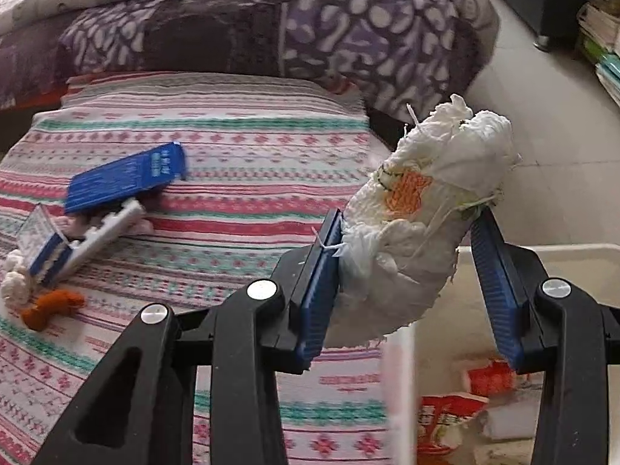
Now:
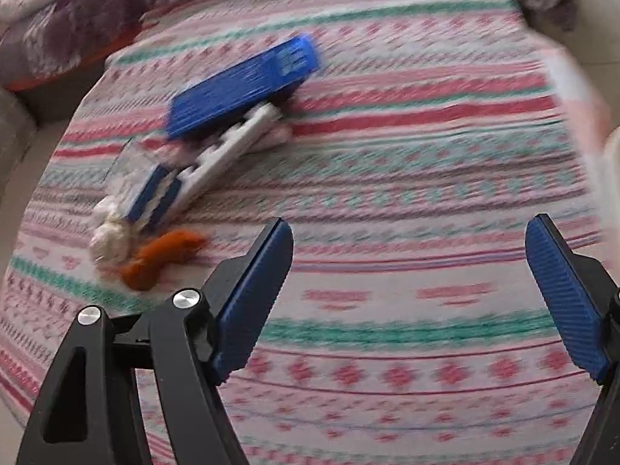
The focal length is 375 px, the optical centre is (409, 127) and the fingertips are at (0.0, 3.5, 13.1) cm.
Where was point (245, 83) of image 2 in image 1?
[125, 177]
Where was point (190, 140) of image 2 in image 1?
[81, 216]
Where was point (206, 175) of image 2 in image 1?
[88, 249]
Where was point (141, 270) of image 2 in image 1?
[36, 314]
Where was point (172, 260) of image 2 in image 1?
[59, 311]
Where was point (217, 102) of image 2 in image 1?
[103, 190]
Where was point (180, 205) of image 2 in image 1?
[68, 270]
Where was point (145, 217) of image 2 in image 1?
[42, 273]
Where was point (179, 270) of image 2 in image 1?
[63, 320]
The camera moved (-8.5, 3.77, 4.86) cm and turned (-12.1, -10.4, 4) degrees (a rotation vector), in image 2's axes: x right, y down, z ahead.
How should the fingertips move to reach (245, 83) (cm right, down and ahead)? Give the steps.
Match in image 1: (125, 177)
Lens distortion: too large to triangulate
Depth ≈ 29.3 cm
Right of the camera ≈ -13.9 cm
Down from the camera ≈ -3.7 cm
From the fingertips = (right, down, depth) - fingertips = (-13.9, -3.7, 29.3) - (0.0, 3.5, 13.1) = (-13.9, -7.2, 16.2) cm
Would closing now pinch that exact spot? no
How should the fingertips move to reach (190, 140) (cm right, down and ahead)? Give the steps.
Match in image 1: (81, 216)
Lens distortion: too large to triangulate
Depth ≈ 29.4 cm
Right of the camera ≈ -19.7 cm
Down from the camera ≈ 1.2 cm
From the fingertips = (right, down, depth) - fingertips = (-19.7, 1.2, 29.4) - (0.0, 3.5, 13.1) = (-19.7, -2.3, 16.3) cm
Would closing now pinch that exact spot? no
